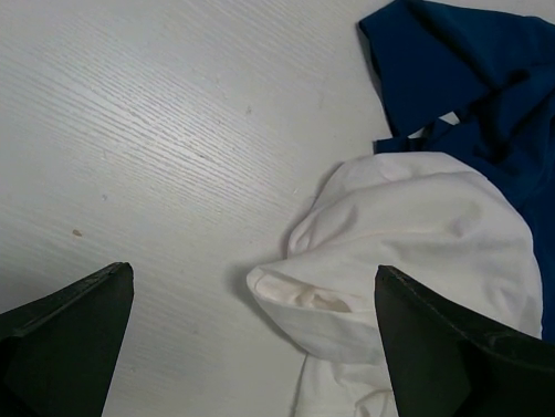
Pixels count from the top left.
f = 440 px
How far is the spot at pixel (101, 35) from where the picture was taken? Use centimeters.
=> The depth is 28.9 centimeters.
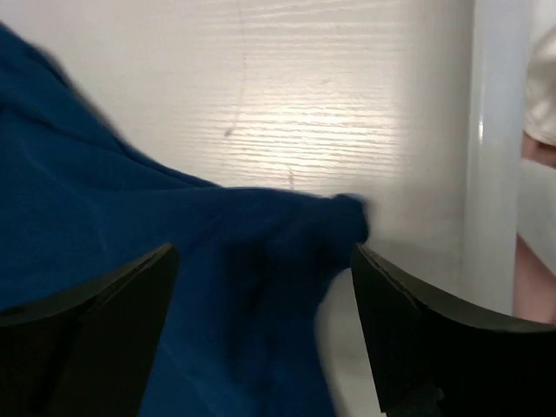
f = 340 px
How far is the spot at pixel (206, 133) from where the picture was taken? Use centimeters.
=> The depth is 22.5 centimeters.
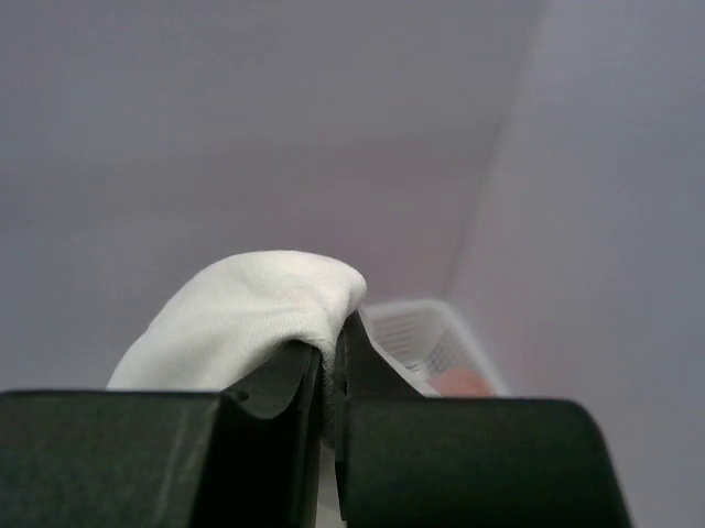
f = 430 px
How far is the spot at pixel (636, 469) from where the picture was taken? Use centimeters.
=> The depth is 39.5 centimeters.
